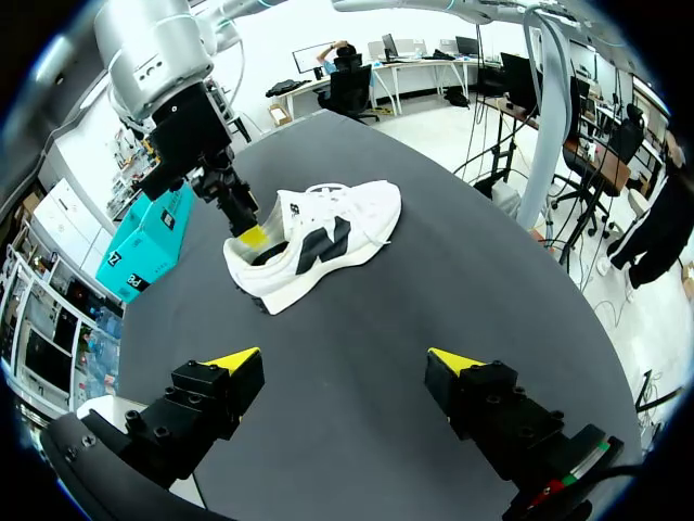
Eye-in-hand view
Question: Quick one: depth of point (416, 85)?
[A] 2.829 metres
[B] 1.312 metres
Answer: A

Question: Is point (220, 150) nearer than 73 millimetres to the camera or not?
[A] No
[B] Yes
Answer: A

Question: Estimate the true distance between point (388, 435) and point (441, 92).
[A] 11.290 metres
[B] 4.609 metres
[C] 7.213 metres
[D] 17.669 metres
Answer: B

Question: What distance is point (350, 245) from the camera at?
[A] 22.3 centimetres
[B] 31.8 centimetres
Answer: B

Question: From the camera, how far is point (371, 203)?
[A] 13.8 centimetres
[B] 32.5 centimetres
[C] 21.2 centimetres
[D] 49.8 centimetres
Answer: B

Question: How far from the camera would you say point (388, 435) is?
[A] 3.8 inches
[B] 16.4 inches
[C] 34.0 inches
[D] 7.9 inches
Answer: D

